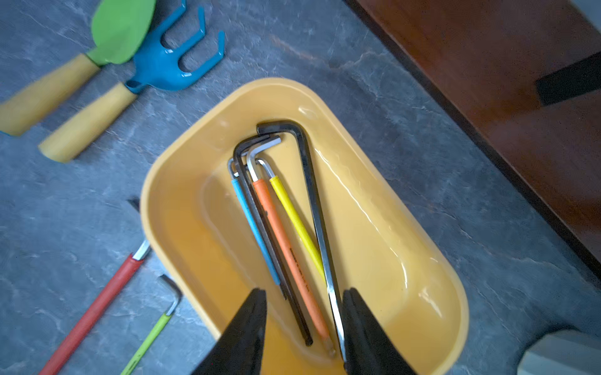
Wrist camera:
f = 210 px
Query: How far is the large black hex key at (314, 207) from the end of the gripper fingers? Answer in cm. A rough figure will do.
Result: 12 cm
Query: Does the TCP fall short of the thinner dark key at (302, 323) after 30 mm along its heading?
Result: Yes
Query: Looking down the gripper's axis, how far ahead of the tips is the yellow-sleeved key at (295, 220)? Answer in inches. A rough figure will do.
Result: 4 in
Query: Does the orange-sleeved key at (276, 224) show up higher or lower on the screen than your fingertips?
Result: Higher
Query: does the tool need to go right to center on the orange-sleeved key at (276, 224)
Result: No
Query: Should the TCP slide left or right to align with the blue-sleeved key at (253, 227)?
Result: Left
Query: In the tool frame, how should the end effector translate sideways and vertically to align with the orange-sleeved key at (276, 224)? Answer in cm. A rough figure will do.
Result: Left: 2 cm, down: 4 cm
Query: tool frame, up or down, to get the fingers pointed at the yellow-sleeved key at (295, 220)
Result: Down
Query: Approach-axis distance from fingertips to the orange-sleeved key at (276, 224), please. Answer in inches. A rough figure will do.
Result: 4 in
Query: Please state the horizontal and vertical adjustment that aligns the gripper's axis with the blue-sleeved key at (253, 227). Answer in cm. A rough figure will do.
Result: Left: 5 cm, down: 4 cm
